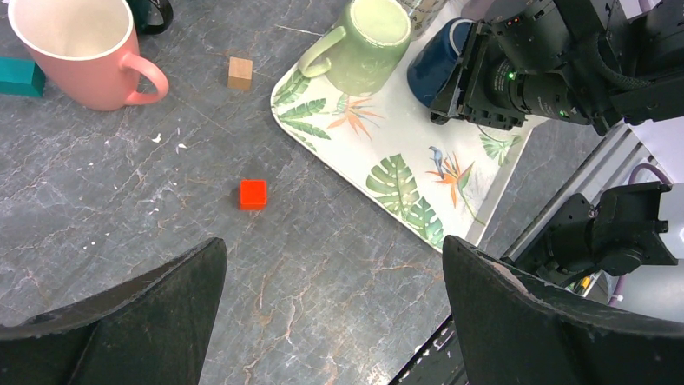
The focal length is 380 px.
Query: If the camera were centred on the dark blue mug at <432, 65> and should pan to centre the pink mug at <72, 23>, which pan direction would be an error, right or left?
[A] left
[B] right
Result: [B] right
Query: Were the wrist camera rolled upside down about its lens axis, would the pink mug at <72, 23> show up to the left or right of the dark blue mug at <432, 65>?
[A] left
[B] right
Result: [B] right
